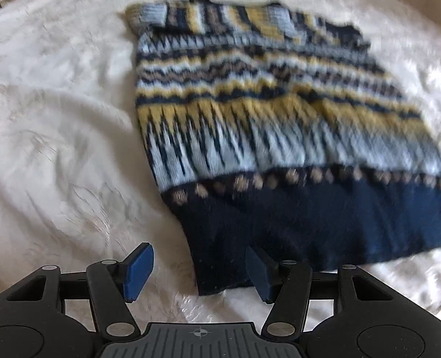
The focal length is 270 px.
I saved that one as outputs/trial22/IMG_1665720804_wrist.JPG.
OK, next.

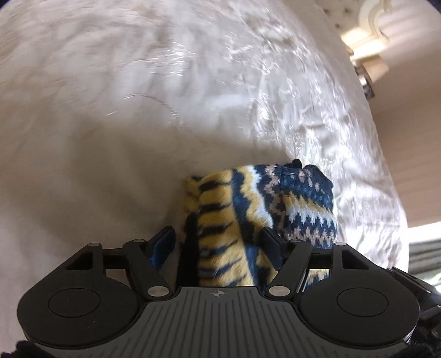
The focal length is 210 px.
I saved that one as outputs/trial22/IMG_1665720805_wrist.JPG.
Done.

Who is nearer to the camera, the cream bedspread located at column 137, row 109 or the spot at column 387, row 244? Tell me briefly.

The cream bedspread located at column 137, row 109 is nearer the lens.

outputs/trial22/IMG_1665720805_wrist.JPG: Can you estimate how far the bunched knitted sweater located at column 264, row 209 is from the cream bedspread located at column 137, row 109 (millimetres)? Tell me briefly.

About 117 mm.

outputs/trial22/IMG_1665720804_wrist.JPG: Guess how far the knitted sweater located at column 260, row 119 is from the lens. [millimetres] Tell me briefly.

The depth is 231 mm.

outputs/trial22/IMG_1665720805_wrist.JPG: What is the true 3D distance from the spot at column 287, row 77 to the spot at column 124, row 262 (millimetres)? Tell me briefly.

About 342 mm apart.

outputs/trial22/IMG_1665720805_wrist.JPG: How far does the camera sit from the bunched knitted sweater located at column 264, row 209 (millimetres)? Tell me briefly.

About 141 mm.

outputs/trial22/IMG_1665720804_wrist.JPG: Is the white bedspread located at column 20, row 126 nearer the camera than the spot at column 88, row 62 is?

Yes

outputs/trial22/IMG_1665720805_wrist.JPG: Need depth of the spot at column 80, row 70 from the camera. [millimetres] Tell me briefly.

I'd estimate 108 mm.

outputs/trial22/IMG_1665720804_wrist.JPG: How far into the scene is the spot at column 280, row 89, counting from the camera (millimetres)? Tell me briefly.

258 mm or so.

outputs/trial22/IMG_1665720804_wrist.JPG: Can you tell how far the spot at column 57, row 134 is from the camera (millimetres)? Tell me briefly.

I'd say 214 mm.

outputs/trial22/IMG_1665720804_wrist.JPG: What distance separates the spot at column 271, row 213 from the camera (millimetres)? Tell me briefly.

About 191 mm from the camera.

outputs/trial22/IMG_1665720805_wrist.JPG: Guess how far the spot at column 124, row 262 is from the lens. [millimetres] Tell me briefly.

About 84 mm from the camera.

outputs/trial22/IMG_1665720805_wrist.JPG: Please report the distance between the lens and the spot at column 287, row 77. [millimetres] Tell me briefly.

The spot at column 287, row 77 sits about 298 mm away.

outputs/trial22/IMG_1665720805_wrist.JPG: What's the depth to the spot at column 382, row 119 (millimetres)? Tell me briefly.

1635 mm, roughly.

